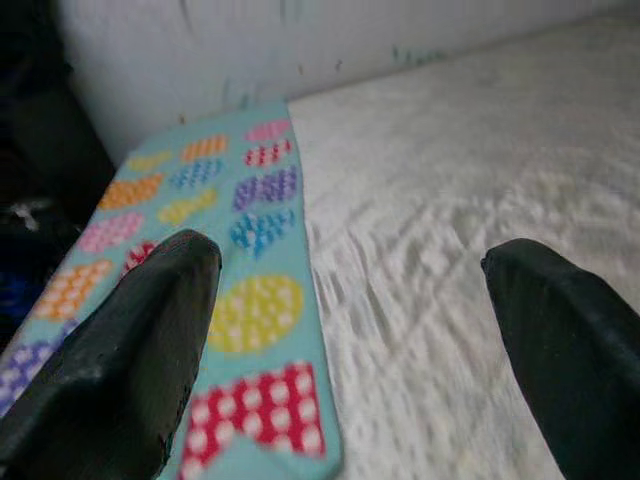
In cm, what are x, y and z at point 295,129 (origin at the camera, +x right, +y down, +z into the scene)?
(-7.1, -27.9, 107.6)

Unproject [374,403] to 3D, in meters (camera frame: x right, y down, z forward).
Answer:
(0.051, 0.164, 0.393)

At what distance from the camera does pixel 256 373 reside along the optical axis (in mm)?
446

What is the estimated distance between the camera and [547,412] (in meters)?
0.079

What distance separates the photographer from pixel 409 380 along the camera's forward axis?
0.404 metres

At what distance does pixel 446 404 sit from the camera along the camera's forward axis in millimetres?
375

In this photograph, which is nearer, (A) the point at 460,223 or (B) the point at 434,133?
(A) the point at 460,223

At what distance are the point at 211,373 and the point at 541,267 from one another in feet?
1.447

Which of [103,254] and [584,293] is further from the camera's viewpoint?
[103,254]

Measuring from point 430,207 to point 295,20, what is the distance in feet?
2.893

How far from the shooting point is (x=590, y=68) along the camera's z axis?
96.4cm

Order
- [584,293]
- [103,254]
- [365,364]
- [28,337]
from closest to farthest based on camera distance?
[584,293]
[365,364]
[28,337]
[103,254]

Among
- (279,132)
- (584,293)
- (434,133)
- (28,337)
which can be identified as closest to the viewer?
(584,293)

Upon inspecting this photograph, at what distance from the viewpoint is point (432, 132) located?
87.0 cm

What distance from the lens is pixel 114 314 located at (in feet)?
0.207

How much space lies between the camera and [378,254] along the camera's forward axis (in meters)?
0.577

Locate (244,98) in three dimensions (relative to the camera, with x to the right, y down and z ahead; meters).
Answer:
(-0.254, -0.444, 1.320)

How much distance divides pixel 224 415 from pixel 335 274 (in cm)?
23.2

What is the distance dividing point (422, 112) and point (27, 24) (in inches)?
36.70

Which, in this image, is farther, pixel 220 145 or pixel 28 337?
pixel 220 145

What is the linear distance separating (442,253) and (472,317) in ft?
0.390

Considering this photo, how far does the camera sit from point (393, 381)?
40.7cm

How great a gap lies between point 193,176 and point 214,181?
0.079m
